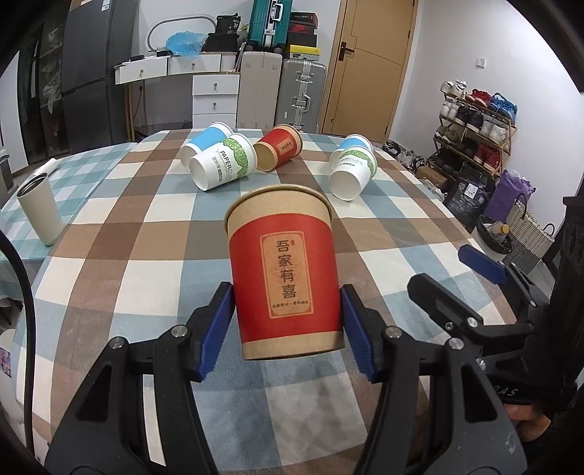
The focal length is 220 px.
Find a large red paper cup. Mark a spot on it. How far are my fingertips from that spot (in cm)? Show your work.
Where the fingertips would meet: at (286, 288), depth ≈ 13.1 cm
Large red paper cup: at (278, 226), depth ≈ 11.0 cm
Ahead = object depth - fingertip depth = 11.0 - 13.1 = -2.1 cm
Right of the fingertips ≈ -0.4 cm
Down from the fingertips ≈ -3.6 cm
Straight-line distance = sqrt(ahead^2 + right^2 + down^2) = sqrt((-2.1)^2 + (-0.4)^2 + (-3.6)^2) = 4.2 cm
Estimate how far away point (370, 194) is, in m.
0.382
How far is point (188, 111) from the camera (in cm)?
173.0
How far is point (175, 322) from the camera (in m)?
0.160
